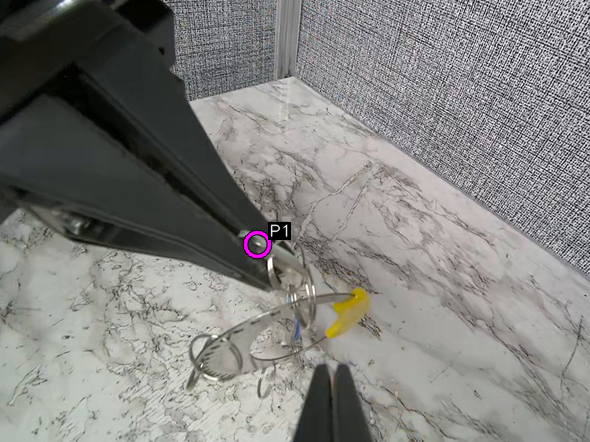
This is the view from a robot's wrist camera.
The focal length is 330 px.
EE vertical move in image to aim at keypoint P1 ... up
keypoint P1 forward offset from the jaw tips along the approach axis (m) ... 0.03
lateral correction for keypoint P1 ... left
